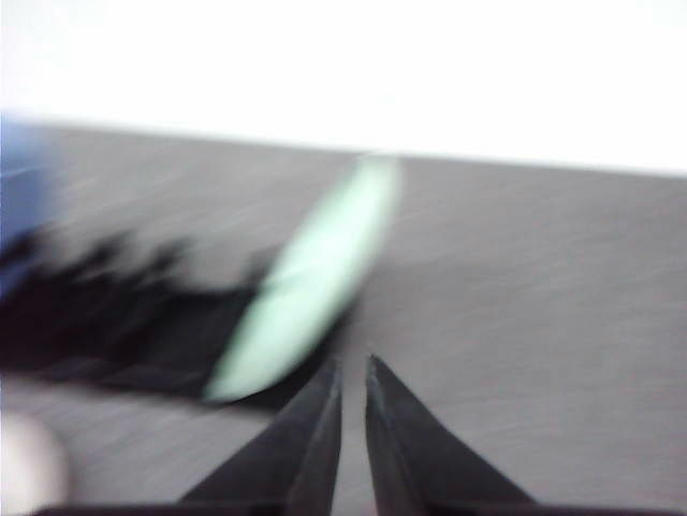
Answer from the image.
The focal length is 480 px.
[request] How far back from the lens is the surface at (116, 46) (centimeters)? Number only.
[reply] 74.1
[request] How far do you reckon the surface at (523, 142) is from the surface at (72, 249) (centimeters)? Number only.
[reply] 60.9
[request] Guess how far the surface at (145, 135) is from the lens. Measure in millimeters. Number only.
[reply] 808
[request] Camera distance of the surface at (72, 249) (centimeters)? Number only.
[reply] 55.5
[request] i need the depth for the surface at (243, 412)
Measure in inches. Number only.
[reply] 15.0
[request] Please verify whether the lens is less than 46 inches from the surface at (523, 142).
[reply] Yes.
